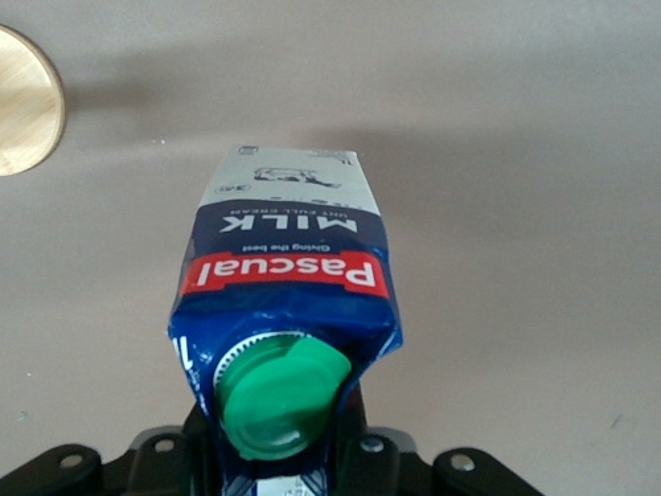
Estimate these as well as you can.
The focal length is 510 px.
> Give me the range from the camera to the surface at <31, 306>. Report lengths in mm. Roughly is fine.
Around 479 millimetres.
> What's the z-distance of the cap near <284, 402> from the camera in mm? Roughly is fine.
Around 119 millimetres.
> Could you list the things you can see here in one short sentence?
I can see a Pascual milk carton, part of a round light-wood object, and a black gripper on a plain greyish surface.
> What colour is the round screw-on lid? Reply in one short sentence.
The lid is green.
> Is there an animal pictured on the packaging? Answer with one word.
Yes
